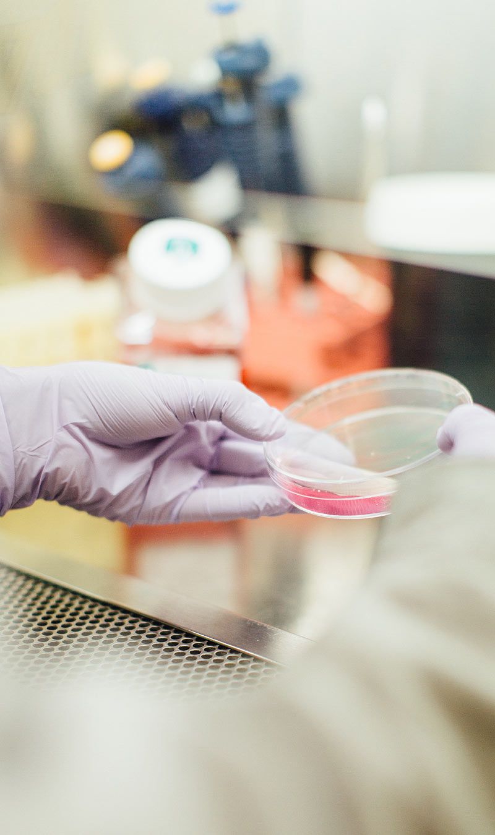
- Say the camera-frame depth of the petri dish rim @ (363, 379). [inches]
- 16.5 inches
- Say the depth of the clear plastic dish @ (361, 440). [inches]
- 16.5 inches
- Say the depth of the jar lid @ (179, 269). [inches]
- 20.9 inches
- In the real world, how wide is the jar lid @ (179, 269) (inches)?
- 2.7 inches
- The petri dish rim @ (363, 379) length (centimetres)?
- 9.8 centimetres
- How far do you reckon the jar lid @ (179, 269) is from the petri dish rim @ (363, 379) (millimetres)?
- 165 millimetres
